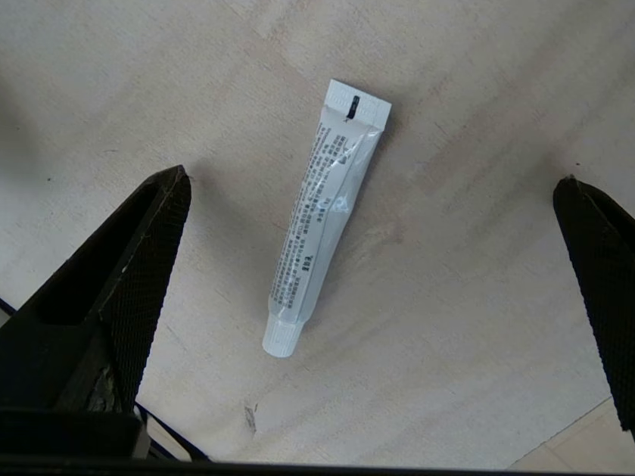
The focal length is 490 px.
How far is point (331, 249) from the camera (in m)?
0.127
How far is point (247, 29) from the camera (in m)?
0.118
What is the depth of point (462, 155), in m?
0.123
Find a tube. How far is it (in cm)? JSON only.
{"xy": [353, 110], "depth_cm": 11.6}
